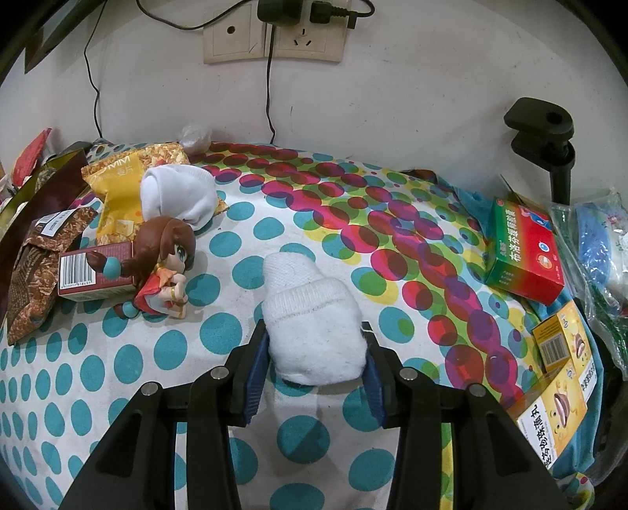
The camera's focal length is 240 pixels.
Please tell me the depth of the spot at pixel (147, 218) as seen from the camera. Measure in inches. 5 inches, roughly.
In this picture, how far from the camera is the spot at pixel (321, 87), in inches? Maybe 8 inches.
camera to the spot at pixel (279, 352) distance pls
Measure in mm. Roughly 95 millimetres.
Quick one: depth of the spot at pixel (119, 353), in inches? The depth is 4 inches.
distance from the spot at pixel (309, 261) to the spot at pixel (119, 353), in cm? roughly 13 centimetres
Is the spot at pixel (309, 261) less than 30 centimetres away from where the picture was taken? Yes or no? Yes
